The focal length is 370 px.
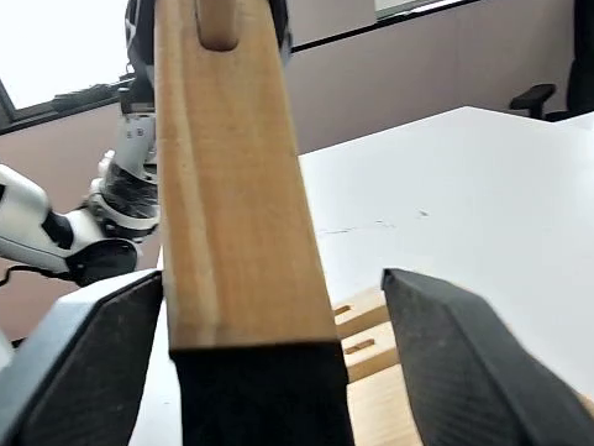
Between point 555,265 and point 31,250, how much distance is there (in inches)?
20.48

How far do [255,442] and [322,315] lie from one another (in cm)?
3.4

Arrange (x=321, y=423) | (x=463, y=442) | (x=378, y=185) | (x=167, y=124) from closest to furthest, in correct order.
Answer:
1. (x=463, y=442)
2. (x=321, y=423)
3. (x=167, y=124)
4. (x=378, y=185)

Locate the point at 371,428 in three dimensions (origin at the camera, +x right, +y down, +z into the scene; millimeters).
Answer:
(50, 139, 245)

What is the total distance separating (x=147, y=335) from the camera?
85 millimetres

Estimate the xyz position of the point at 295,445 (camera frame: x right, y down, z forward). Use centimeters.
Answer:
(0.0, 5.1, 8.3)

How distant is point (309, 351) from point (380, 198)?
542 mm

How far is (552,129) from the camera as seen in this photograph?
0.698 metres

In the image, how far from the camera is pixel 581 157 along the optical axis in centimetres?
57.6

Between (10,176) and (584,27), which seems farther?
(584,27)

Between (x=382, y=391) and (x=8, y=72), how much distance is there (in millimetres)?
1503

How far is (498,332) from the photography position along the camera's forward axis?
0.206 feet

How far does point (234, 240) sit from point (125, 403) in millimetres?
46

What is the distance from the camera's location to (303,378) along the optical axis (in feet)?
0.289

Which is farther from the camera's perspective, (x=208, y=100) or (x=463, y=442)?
(x=208, y=100)

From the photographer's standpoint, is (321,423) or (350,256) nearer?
(321,423)

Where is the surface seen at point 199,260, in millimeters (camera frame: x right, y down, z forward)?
(-26, 10, 99)

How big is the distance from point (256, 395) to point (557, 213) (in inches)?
19.68

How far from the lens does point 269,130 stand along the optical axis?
4.56 inches

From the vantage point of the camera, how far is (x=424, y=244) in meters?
0.470

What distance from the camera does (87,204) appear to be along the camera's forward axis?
15.92 inches

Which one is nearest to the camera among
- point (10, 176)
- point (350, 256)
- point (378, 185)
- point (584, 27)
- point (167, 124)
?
point (167, 124)

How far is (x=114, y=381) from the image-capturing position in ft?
0.229
